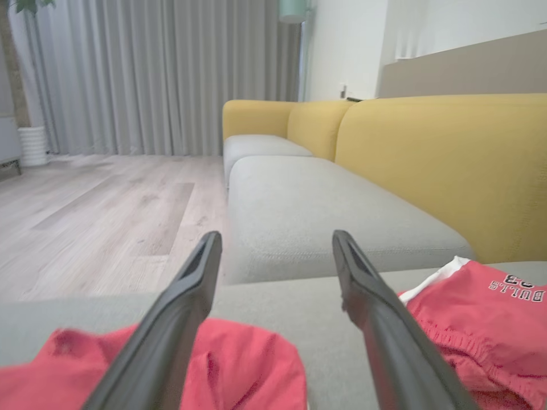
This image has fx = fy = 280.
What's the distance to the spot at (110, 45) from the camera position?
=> 299.2 cm
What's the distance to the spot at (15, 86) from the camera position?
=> 238.5 cm
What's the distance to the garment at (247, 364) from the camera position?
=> 20.9 cm
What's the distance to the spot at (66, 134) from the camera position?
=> 315.7 cm
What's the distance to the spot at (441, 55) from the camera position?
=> 124.5 cm
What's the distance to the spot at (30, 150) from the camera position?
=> 246.8 cm
